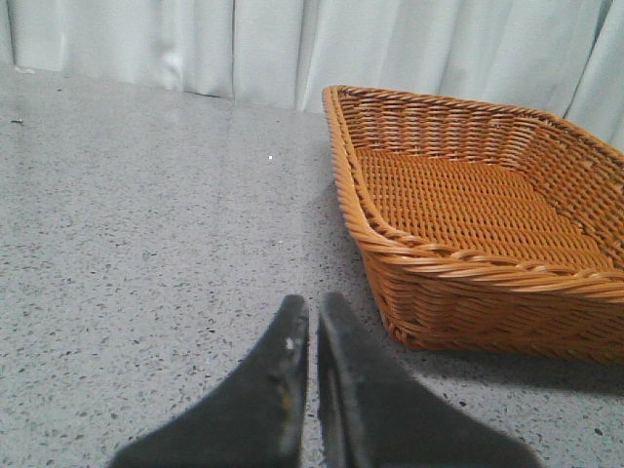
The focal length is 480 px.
Check the photo: how much farther is the surface at [9, 293] than the surface at [332, 305]? Tell me briefly.
Answer: Looks like 12.7 cm.
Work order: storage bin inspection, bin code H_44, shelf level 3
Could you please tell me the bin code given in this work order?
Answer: Bin code H_44
What's the z-distance of the surface at [583, 310] from the camera? Tell me briefly.
Answer: 20.5 cm or so.
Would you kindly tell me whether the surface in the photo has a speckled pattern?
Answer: Yes, the surface is speckled.
is the surface at [455, 79] closer than 100 cm to the camera
Answer yes or no.
Answer: yes
depth of the brown basket located at [487, 284]
Tell me briefly.
Answer: About 18.3 cm from the camera.
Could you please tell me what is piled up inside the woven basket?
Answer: Nothing is piled up in it, as the visible part of the basket's inside is empty.
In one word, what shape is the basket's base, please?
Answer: Rectangular
